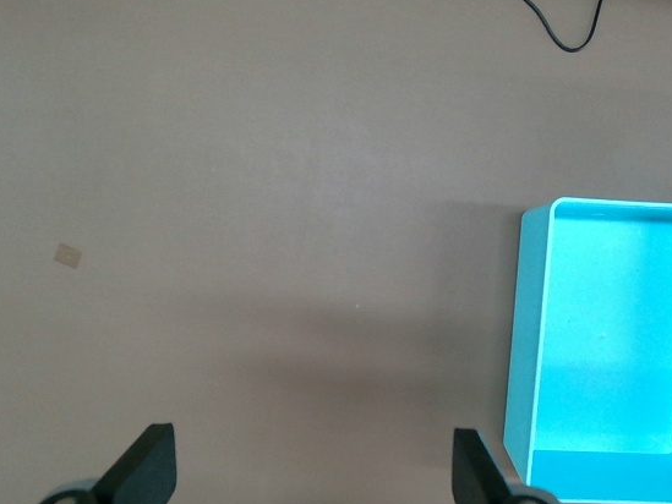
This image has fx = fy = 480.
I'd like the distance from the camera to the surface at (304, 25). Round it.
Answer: From the lens, the surface at (304, 25) is about 56 centimetres away.
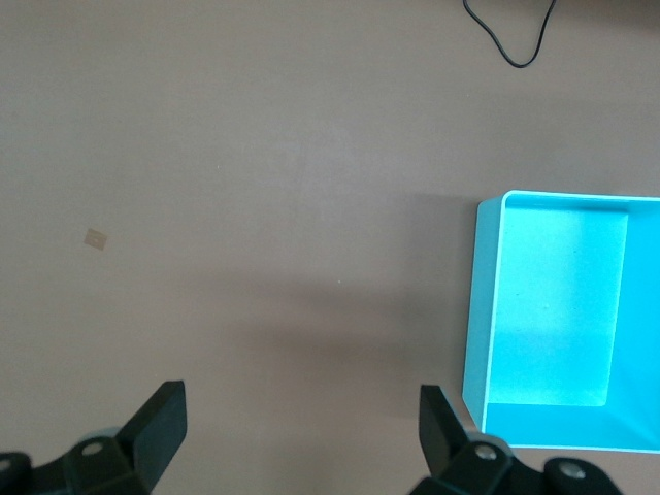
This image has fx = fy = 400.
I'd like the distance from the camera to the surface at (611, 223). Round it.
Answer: From the lens, the surface at (611, 223) is about 57 centimetres away.
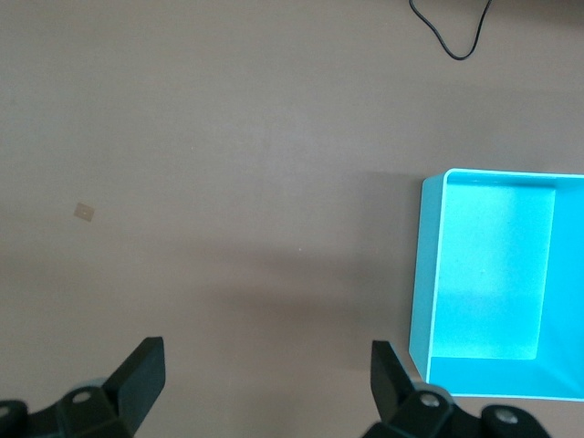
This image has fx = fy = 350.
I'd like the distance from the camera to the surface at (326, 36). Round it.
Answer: From the lens, the surface at (326, 36) is about 55 centimetres away.
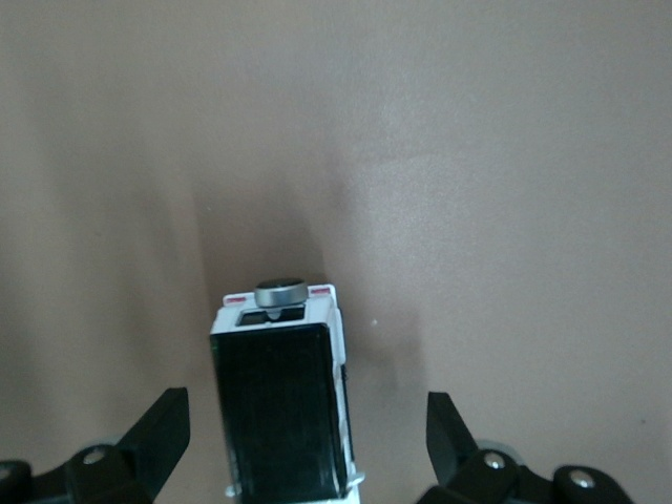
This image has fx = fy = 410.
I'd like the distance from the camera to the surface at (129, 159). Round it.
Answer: From the lens, the surface at (129, 159) is about 18 centimetres away.
